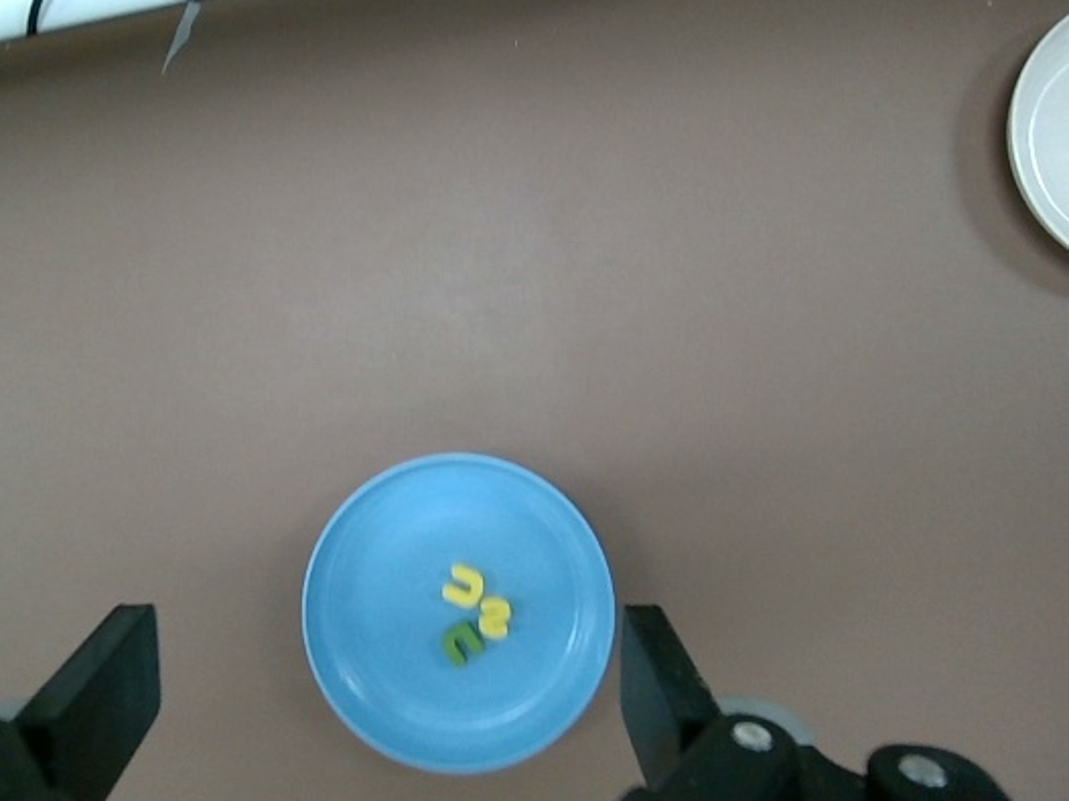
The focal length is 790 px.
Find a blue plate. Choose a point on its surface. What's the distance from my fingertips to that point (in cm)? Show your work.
Where the fingertips would meet: at (393, 620), depth: about 16.4 cm
Blue plate: at (433, 516), depth: about 51.7 cm
Forward = object depth - fingertip depth = 51.7 - 16.4 = 35.3 cm
Right of the fingertips: about 0.4 cm
Down from the fingertips: about 6.4 cm
Straight-line distance = sqrt(forward^2 + right^2 + down^2) = sqrt(35.3^2 + 0.4^2 + 6.4^2) = 35.9 cm
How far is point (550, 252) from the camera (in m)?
0.533
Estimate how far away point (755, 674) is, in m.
0.509
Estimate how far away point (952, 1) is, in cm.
53.9
